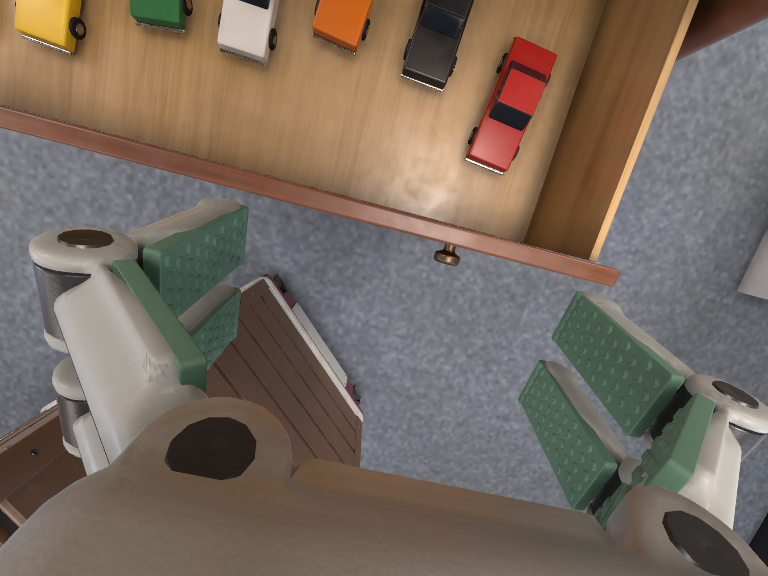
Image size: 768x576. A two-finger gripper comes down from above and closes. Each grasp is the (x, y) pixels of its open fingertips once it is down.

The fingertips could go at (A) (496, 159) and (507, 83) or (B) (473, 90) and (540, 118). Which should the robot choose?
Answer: B

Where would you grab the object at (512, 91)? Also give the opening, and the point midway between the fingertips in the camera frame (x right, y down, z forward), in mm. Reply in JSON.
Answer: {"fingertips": [[476, 92], [536, 126]], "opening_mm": 85, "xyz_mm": [149, -216, 432]}

